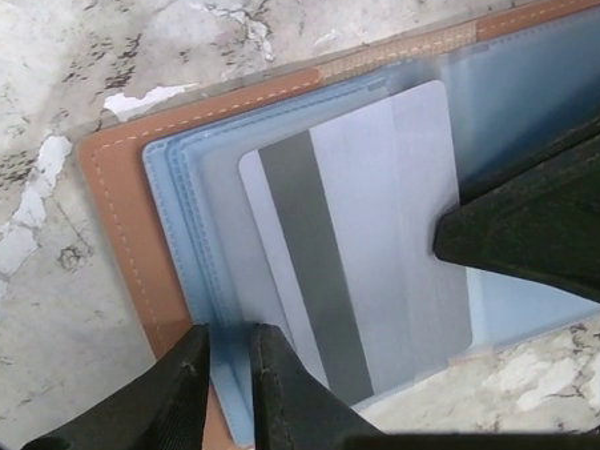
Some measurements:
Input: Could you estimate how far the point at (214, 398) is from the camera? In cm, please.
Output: 15.9 cm
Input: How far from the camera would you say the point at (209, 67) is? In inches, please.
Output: 5.2 in
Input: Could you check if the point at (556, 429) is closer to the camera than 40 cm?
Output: Yes
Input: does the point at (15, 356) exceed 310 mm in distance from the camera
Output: No
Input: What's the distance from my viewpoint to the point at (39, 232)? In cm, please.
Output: 13.1 cm
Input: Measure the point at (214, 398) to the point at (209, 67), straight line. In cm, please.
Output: 8.9 cm
